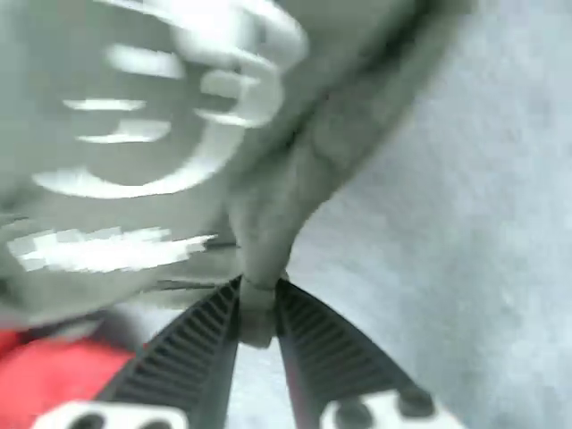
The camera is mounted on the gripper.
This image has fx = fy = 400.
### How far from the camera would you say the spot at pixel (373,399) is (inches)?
3.3 in from the camera.

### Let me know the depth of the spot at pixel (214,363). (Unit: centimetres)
Looks like 9.8 cm.

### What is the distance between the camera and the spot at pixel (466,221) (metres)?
Its depth is about 0.204 m.

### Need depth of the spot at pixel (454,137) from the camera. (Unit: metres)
Its depth is about 0.193 m.

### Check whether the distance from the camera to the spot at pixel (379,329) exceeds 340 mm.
no

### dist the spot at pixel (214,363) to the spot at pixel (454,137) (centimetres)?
Estimated: 15.4 cm.

